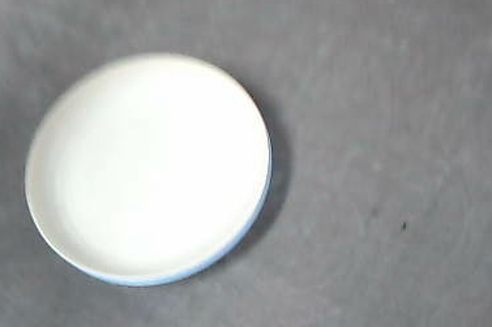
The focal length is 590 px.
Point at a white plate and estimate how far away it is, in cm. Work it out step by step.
Pixel: (146, 180)
Endpoints: (36, 226), (259, 114)
Apparent size = sqrt((259 - 36)^2 + (226 - 114)^2) = 250 px
True size ≈ 20.4 cm
Depth = focal length * true size / apparent size = 590 * 20.4 / 250 = 48.1 cm
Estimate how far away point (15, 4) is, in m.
0.621
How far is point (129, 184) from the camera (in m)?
0.499
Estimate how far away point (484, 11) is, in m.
0.517
